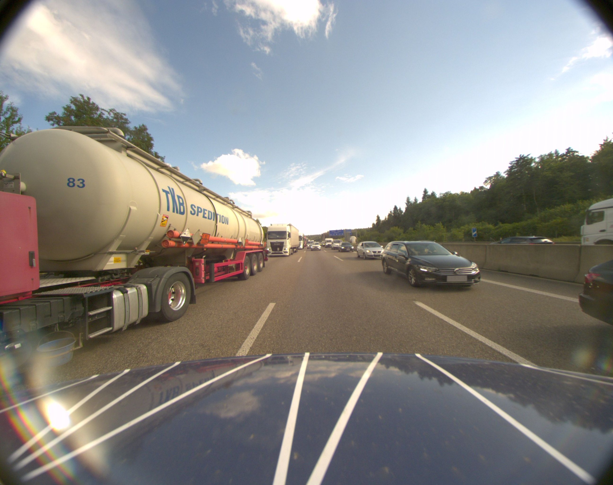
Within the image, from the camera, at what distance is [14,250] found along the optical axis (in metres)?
2.31

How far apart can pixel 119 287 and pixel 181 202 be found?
6.96 ft

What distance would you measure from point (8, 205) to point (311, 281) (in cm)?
778

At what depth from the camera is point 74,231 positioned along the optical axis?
10.2ft

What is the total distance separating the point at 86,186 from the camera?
3.16 meters

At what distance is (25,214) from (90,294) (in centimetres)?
164

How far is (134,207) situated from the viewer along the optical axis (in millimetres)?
3720

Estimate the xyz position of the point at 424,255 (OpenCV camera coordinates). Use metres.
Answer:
(4.45, 0.40, 8.19)

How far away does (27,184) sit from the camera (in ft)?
9.80

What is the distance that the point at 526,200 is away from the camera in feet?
213

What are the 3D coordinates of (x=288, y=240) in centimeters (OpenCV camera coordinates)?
(-217, -50, 2441)

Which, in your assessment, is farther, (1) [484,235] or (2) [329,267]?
(1) [484,235]

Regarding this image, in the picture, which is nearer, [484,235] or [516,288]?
[516,288]

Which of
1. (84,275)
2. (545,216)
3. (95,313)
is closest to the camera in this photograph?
(95,313)

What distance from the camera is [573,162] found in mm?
63973

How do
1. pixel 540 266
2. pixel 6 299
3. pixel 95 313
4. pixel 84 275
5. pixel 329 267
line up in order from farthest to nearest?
pixel 329 267 → pixel 540 266 → pixel 84 275 → pixel 95 313 → pixel 6 299

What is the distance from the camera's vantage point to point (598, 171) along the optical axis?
2579 inches

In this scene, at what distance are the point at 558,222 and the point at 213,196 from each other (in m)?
48.9

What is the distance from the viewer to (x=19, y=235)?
7.75 ft

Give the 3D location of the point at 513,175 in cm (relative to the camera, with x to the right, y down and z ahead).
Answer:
(6381, -2165, 6689)

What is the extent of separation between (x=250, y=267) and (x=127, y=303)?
22.2ft

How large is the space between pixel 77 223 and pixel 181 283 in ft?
7.03

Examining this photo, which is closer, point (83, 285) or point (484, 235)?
point (83, 285)
